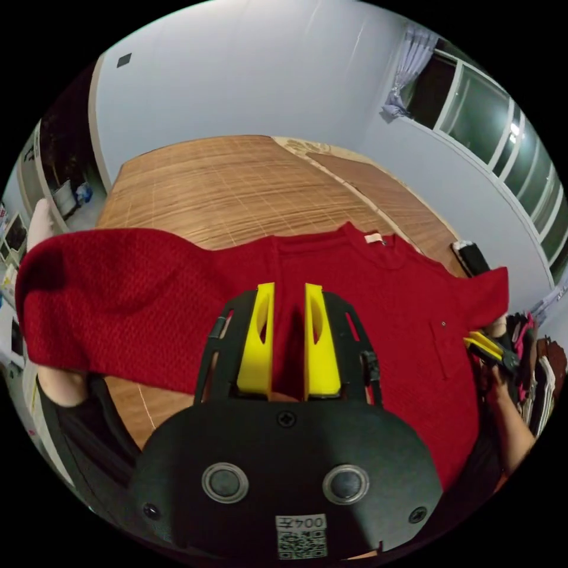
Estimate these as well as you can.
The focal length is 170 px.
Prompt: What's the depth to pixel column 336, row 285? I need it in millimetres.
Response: 269

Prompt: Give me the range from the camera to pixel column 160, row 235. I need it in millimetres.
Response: 164

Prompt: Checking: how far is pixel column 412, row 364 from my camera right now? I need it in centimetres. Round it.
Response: 22

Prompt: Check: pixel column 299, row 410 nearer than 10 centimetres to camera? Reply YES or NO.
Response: YES

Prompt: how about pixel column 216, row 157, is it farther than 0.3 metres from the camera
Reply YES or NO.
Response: YES

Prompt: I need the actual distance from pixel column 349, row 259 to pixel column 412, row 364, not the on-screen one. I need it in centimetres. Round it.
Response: 23

